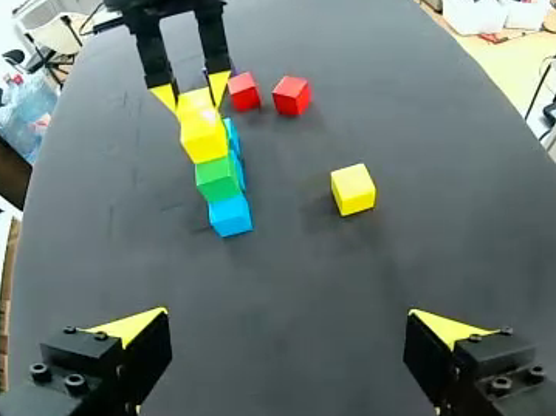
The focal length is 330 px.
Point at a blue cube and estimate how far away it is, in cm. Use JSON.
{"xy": [231, 212], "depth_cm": 27.6}
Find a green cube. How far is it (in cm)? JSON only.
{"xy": [217, 180], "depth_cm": 26.2}
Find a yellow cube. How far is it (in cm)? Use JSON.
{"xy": [355, 192], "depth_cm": 26.9}
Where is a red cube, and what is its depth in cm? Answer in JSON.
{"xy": [293, 95], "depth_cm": 34.0}
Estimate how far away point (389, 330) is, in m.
0.234
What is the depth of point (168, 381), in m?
0.238
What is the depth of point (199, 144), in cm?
25.4
